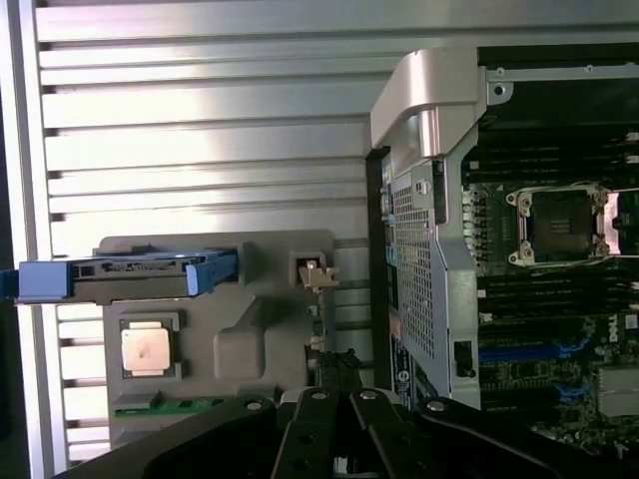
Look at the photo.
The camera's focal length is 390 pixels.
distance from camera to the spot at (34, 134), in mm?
365mm or so.
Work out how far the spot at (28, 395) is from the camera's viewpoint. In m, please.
Close to 0.373m.
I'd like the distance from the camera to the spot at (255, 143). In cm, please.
37.1cm.
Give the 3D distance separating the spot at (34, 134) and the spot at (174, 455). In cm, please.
It's about 39.9cm.
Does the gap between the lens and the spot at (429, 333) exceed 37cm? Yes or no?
no
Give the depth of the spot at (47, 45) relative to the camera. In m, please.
The depth is 0.365m.
